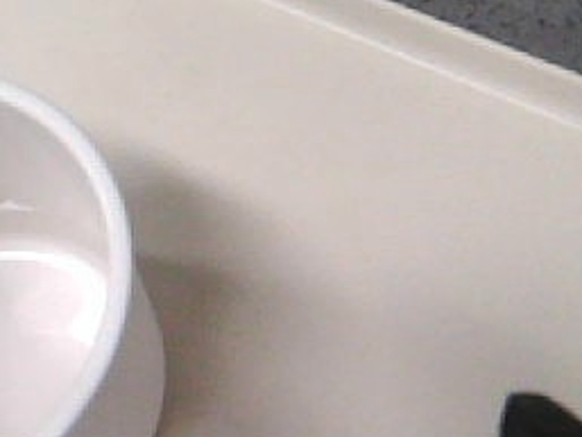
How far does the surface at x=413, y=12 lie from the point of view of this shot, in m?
0.326 metres.

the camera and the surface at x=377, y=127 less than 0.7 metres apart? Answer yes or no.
Yes.

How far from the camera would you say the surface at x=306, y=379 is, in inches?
11.6 inches.

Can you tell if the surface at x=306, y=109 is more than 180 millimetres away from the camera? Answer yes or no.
Yes.

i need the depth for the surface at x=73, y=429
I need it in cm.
20.6 centimetres.

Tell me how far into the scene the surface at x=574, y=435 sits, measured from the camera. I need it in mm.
107 millimetres.

